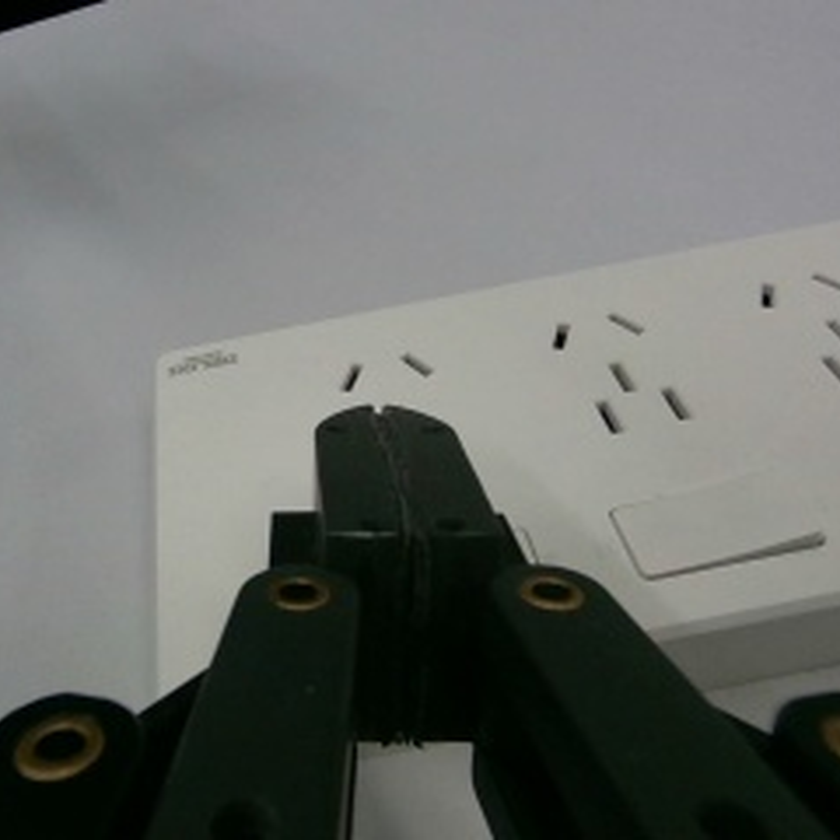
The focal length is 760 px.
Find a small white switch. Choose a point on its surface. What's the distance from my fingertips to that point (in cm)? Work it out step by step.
Where the fingertips would meet: pixel (370, 464), depth ≈ 11.2 cm
Small white switch: pixel (740, 519), depth ≈ 12.1 cm
Ahead = object depth − fingertip depth = 12.1 − 11.2 = 0.9 cm
Right of the fingertips ≈ 6.0 cm
Down from the fingertips ≈ 0.9 cm
Straight-line distance = √(ahead² + right² + down²) = √(0.9² + 6.0² + 0.9²) = 6.1 cm
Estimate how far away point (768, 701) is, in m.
0.122
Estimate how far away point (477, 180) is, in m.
0.241
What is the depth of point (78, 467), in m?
0.180
